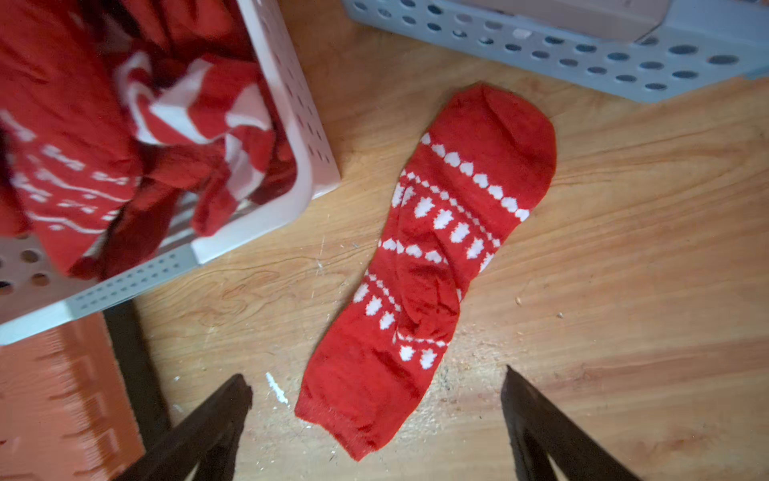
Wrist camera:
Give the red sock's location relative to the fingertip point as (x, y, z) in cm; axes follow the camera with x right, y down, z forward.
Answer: [3.7, -3.1, 7.8]
